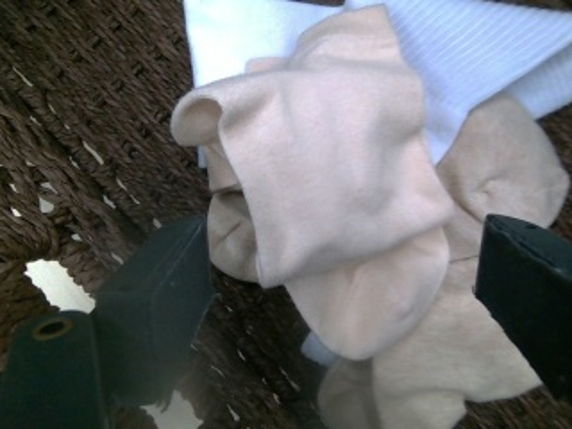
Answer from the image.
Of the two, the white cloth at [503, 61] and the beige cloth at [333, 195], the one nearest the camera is the beige cloth.
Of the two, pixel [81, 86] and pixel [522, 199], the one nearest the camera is pixel [522, 199].
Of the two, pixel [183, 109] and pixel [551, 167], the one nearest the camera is pixel [183, 109].
